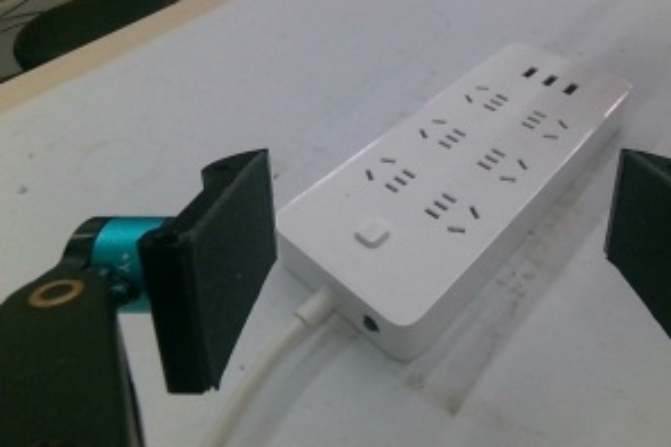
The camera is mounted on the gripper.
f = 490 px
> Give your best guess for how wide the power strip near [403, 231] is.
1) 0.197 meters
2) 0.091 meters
2
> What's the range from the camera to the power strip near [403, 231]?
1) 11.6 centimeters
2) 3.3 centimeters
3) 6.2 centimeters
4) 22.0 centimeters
4
